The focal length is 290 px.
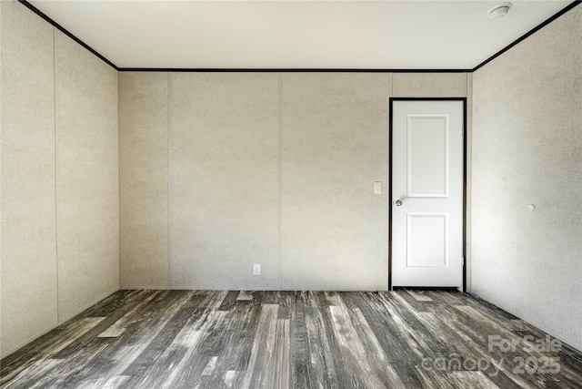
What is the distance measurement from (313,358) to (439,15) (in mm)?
2741

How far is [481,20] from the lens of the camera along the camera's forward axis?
2389mm

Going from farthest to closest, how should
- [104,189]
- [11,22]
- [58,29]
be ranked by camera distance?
1. [104,189]
2. [58,29]
3. [11,22]

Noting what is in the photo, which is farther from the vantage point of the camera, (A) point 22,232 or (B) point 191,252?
(B) point 191,252

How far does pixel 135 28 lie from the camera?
2.53m

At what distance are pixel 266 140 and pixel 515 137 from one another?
244cm

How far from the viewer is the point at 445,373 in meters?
1.84

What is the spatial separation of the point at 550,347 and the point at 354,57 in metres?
2.95

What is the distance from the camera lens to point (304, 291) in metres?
3.33

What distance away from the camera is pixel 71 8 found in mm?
2277

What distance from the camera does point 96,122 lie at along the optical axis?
300 centimetres

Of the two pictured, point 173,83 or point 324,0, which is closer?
point 324,0

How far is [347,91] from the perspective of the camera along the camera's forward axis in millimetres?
3334

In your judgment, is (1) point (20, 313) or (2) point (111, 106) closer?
(1) point (20, 313)

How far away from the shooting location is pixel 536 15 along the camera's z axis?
7.54ft

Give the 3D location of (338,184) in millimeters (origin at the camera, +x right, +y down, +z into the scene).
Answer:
(544, -114, 3342)

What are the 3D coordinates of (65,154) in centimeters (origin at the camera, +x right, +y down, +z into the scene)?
(-197, -35, 257)

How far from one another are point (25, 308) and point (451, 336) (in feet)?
10.6

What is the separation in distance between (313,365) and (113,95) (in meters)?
3.35

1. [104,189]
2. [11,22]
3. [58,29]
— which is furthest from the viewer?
[104,189]

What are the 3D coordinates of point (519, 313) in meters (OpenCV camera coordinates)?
(2.07, 1.08, 2.66)

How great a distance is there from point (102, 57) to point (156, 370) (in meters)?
3.02

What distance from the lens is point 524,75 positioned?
263cm
